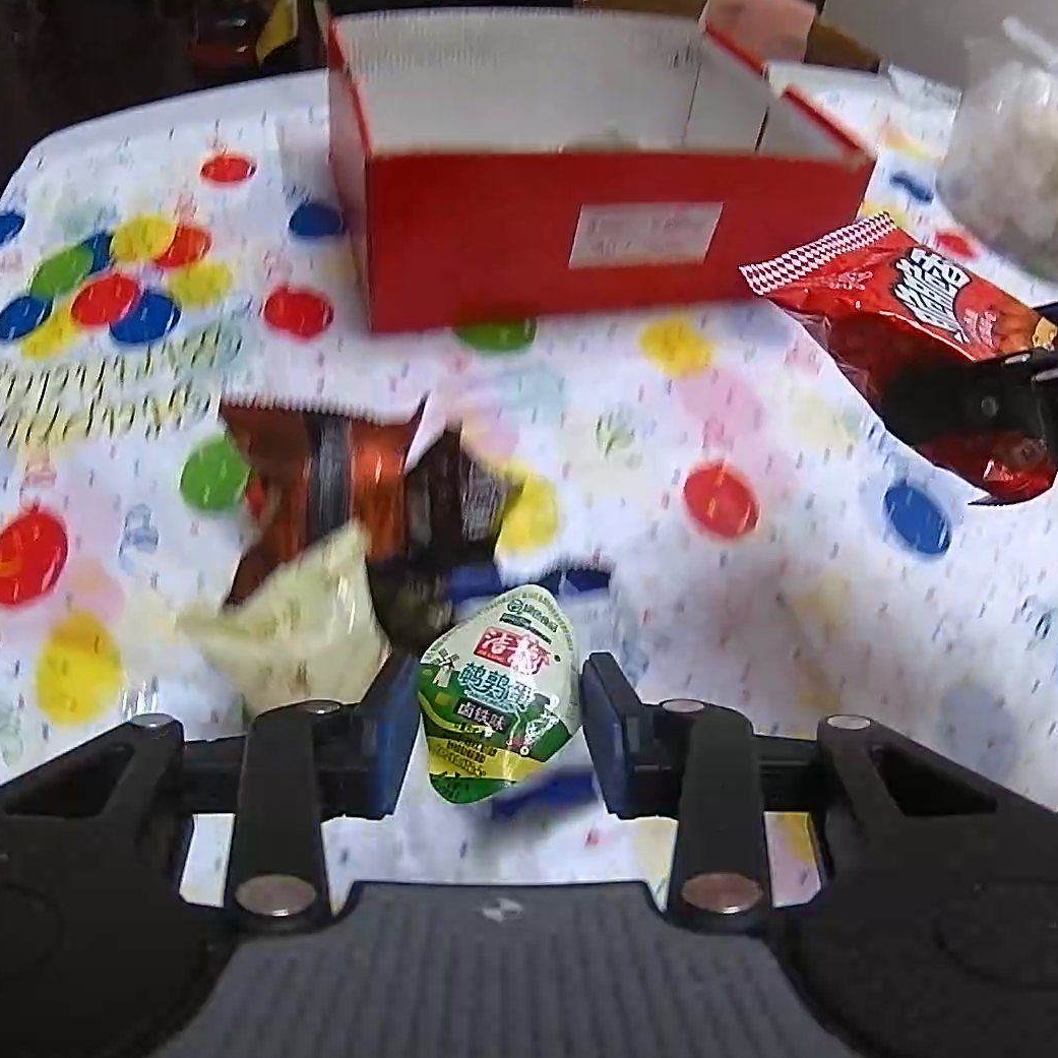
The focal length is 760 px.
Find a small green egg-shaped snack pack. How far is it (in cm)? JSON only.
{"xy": [499, 692], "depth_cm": 14.6}
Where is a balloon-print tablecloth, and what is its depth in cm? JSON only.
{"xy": [794, 585], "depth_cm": 31.0}
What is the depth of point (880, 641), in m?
0.29
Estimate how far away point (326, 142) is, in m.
0.51
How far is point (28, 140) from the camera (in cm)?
195.8
